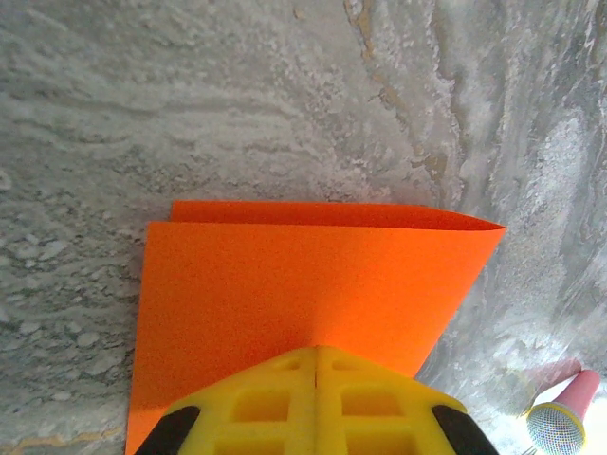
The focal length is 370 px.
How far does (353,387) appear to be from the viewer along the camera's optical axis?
70 mm

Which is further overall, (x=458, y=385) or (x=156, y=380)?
(x=458, y=385)

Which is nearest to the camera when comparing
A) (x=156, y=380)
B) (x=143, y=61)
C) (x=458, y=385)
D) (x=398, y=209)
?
(x=143, y=61)

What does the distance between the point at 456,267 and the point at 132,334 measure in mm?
86

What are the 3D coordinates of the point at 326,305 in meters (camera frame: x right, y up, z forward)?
(0.004, -0.018, 0.084)

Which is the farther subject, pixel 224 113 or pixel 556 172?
pixel 556 172

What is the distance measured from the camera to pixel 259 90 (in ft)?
0.207

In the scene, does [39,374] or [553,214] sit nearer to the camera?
[39,374]

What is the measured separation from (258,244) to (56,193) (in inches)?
1.25

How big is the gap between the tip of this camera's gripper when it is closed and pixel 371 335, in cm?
1.9

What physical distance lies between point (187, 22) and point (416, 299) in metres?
0.086

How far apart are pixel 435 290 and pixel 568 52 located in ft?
0.270

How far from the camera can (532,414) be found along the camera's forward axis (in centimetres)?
38.8

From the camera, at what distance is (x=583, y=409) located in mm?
412

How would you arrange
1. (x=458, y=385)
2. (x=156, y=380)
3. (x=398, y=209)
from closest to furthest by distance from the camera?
1. (x=156, y=380)
2. (x=398, y=209)
3. (x=458, y=385)

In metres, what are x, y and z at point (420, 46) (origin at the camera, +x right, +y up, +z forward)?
(0.024, 0.038, 0.078)

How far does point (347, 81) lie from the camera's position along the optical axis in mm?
72

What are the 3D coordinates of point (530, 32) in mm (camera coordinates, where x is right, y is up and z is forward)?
(58, 51, 97)

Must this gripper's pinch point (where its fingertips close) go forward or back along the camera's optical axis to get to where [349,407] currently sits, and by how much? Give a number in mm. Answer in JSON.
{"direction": "back", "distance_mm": 22}

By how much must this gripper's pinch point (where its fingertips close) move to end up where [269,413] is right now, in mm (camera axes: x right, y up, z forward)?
(-9, -1, -21)

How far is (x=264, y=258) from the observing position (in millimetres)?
69

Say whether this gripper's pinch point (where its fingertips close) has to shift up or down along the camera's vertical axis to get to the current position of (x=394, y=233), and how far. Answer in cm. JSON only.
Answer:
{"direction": "up", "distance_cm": 3.4}

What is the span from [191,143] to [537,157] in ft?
0.407

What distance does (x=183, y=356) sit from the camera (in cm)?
7.4

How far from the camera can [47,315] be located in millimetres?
61

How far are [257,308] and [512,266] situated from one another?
0.460ft

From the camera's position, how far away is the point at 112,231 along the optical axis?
0.198ft
